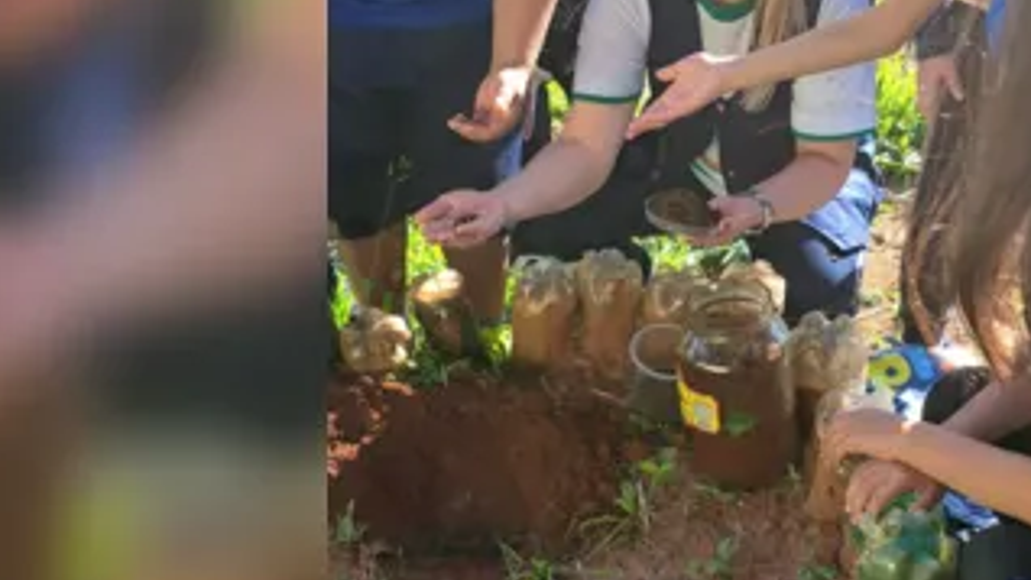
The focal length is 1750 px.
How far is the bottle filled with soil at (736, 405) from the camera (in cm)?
217.2
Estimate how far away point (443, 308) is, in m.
2.27
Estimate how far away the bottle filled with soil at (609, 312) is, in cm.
220.7
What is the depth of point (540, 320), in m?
2.22
